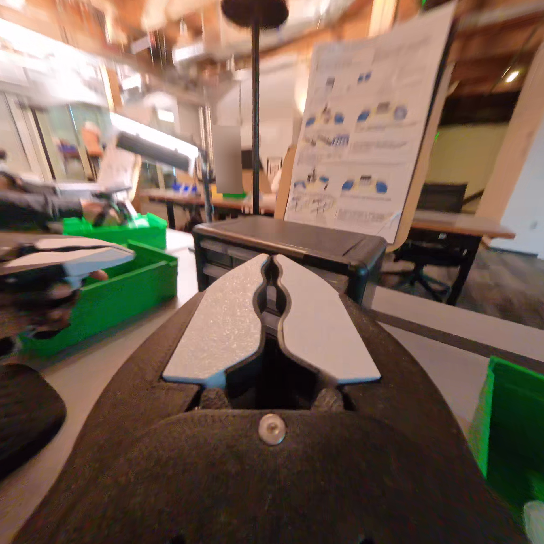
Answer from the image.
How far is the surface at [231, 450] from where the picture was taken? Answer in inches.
approximately 1.8 in
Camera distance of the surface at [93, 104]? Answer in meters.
approximately 4.476 m
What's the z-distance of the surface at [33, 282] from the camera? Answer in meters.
approximately 0.205 m
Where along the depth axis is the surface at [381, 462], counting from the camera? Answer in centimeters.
approximately 4.5 cm
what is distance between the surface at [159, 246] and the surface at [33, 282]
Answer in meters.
approximately 0.689 m
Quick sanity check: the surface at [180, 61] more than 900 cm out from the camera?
no
